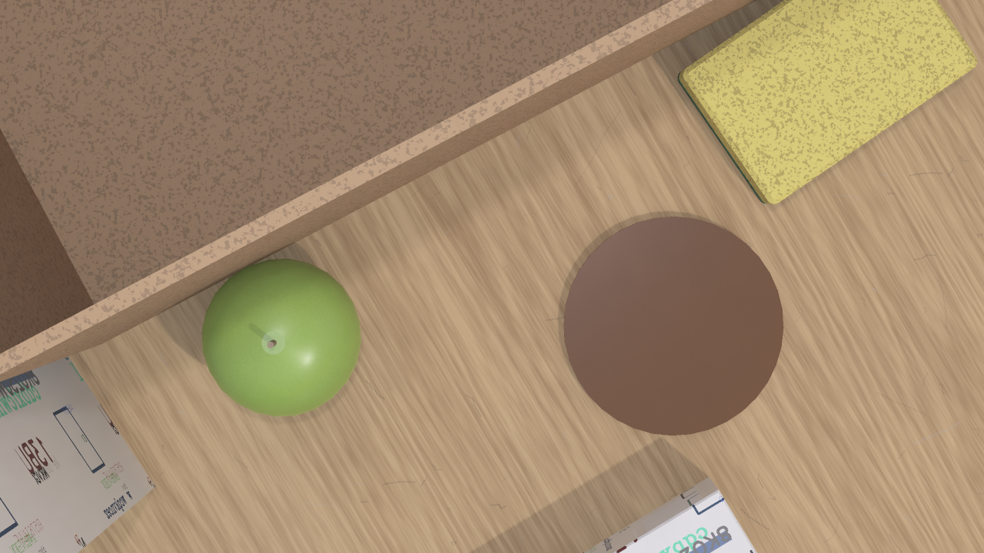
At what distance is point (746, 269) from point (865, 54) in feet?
0.329

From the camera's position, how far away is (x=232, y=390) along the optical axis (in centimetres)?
75.2

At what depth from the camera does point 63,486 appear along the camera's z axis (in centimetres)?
68.1

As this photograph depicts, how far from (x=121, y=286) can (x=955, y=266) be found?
0.347 metres

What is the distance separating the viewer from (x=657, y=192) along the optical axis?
0.795 m

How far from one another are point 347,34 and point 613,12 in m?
0.110

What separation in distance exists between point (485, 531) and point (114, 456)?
156 millimetres

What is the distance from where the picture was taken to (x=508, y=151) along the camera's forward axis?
79.4cm

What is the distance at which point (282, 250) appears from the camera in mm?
796

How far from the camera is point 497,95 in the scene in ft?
1.884

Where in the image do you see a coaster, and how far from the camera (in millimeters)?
(673, 326), 793 millimeters

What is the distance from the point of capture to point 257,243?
60.8cm

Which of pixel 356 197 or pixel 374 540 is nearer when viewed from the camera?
pixel 356 197

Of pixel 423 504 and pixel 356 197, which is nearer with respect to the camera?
pixel 356 197

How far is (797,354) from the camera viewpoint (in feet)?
2.617

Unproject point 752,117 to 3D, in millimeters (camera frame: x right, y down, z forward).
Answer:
(105, -64, 768)

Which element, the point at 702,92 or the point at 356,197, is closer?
the point at 356,197

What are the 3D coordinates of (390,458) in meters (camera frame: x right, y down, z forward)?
(-0.043, 0.076, 0.800)
